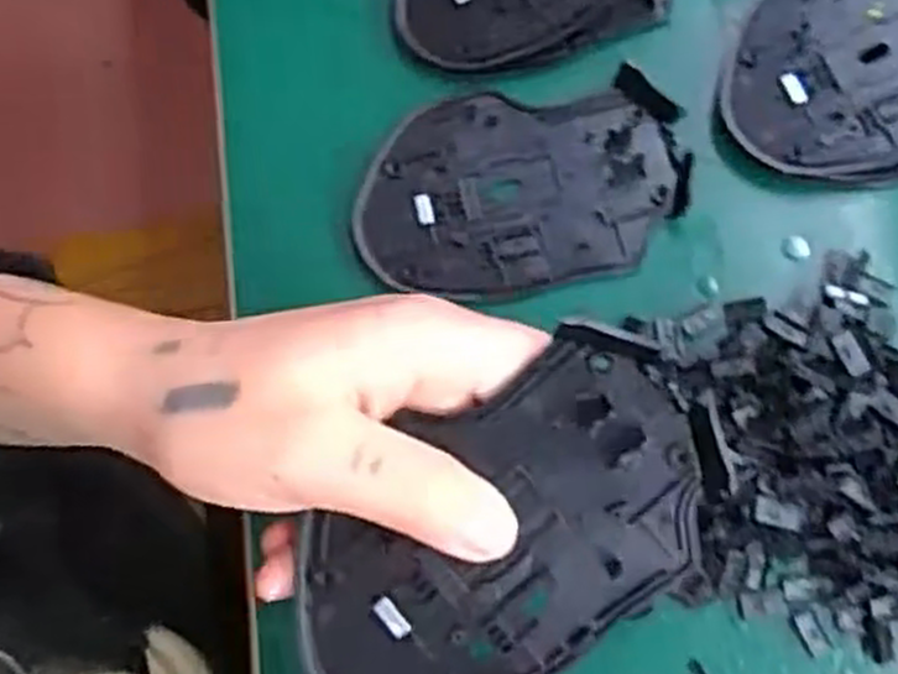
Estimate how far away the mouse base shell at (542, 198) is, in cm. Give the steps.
Edges: (350, 224), (693, 160)
Actual size: about 12.1 cm
Apparent size = sqrt((693 - 350)^2 + (224 - 160)^2) = 349 px
Focal length: about 970 px
Distance = focal length * actual size / apparent size = 970 * 12.1 / 349 = 33.6 cm
